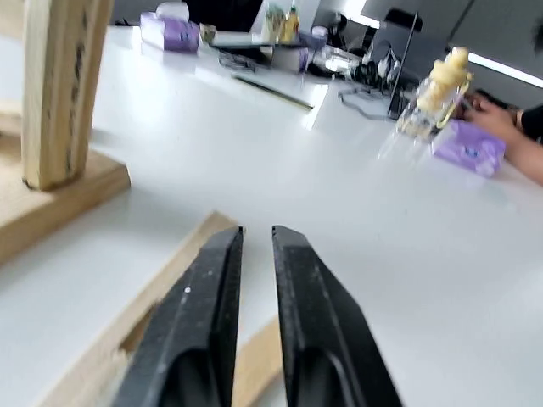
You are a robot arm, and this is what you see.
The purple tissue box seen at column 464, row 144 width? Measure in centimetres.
Edge to edge, the purple tissue box seen at column 464, row 144 spans 9.1 centimetres.

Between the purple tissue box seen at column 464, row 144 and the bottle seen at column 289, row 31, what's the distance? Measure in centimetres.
In the real scene, the purple tissue box seen at column 464, row 144 and the bottle seen at column 289, row 31 are separated by 83.6 centimetres, point to point.

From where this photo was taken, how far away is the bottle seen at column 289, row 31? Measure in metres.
Looking through the camera, the bottle seen at column 289, row 31 is about 1.026 metres away.

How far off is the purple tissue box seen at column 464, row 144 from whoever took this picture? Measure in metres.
The range from the camera to the purple tissue box seen at column 464, row 144 is 0.522 metres.

